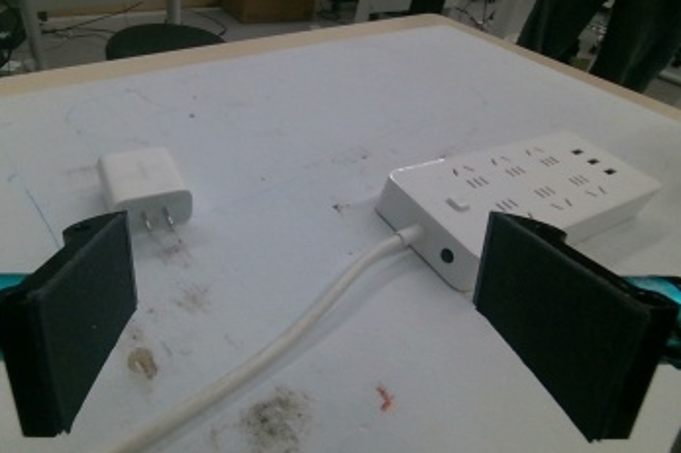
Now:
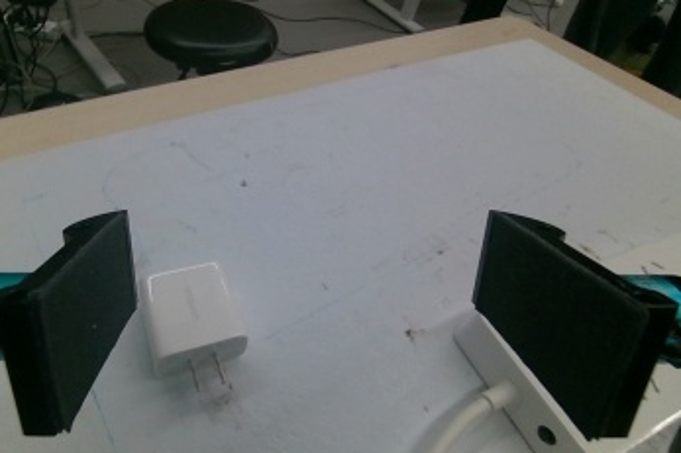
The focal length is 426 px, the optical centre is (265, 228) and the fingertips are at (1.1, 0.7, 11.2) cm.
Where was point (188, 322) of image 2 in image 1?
[140, 182]
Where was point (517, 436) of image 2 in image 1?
[426, 267]
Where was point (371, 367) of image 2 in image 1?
[303, 228]
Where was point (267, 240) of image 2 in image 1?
[213, 150]
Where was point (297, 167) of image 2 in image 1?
[239, 105]
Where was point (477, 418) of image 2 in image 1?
[389, 247]
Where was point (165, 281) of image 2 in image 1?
[120, 158]
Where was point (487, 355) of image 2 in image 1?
[400, 211]
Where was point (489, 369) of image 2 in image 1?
[402, 221]
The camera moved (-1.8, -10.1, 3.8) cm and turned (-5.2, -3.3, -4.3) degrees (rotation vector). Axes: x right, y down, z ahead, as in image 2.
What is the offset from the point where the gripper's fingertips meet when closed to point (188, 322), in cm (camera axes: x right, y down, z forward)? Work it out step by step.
Match in image 1: (140, 182)
Lens distortion: small
Without the rotation = (140, 182) rotated by (5.2, 3.3, 4.3) degrees = (170, 135)
Parallax in y = 135 − 322 = -187 px
Pixels from centre = 135 − 228 = -93 px
Depth = (focal length × move down − pixels from centre × move ahead) ÷ parallax = (426 × (-10.1) − (-93) × 3.8) ÷ (-187) = (-4302.6 − (-353.4)) ÷ (-187) = -3949.2 ÷ (-187) = 21.1 cm
Right of the camera = (x − centre x) × depth ÷ focal length = (188 − 265) × 21.1 ÷ 426 = -3.8 cm
Down from the camera = (y − centre y) × depth ÷ focal length = (322 − 228) × 21.1 ÷ 426 = 4.7 cm
Offset = (right, down, depth) − fingertips = (-3.8, 4.7, 21.1) − (1.1, 0.7, 11.2) = (-4.9, 4.0, 9.9) cm
Would the fingertips close on that exact spot? no
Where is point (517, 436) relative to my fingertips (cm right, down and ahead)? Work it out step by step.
Match in image 1: (426, 267)
Lens distortion: small
Without the rotation = (426, 267) rotated by (5.2, 3.3, 4.3) degrees = (452, 242)
Parallax in y = 242 − 436 = -194 px
Pixels from centre = 242 − 228 = 14 px
Depth = (focal length × move down − pixels from centre × move ahead) ÷ parallax = (426 × (-10.1) − 14 × 3.8) ÷ (-194) = (-4302.6 − 53.2) ÷ (-194) = -4355.8 ÷ (-194) = 22.5 cm
Right of the camera ≈ 13.5 cm
Down from the camera ≈ 11.1 cm
Offset = (right, down, depth) − fingertips = (13.5, 11.1, 22.5) − (1.1, 0.7, 11.2) = (12.4, 10.4, 11.3) cm
Would the fingertips close on that exact spot? no
